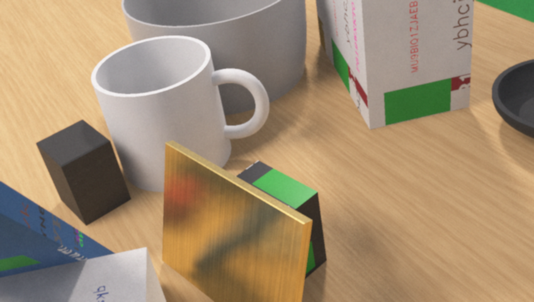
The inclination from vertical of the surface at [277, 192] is 90 degrees.
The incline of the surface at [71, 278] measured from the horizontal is 0 degrees.
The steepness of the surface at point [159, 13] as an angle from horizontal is 86 degrees.
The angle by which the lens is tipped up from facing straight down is 54 degrees.
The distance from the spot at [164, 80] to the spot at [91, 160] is 10 cm.
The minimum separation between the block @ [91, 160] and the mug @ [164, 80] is 1 cm.
